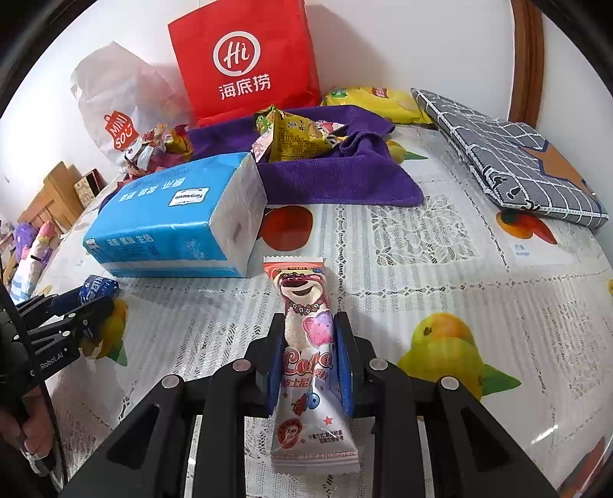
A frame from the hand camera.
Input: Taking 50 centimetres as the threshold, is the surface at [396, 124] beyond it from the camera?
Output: No.
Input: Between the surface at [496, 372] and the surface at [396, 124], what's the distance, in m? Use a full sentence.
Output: Taking depth into account, the surface at [496, 372] and the surface at [396, 124] are 0.358 metres apart.
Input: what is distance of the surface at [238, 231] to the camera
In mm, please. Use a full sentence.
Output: From where the picture was taken, the surface at [238, 231] is about 146 millimetres away.
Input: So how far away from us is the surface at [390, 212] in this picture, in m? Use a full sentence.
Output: From the lens, the surface at [390, 212] is about 0.180 metres away.
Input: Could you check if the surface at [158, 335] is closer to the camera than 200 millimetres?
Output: Yes.
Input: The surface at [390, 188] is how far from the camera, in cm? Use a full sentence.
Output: The range from the camera to the surface at [390, 188] is 18.2 centimetres.
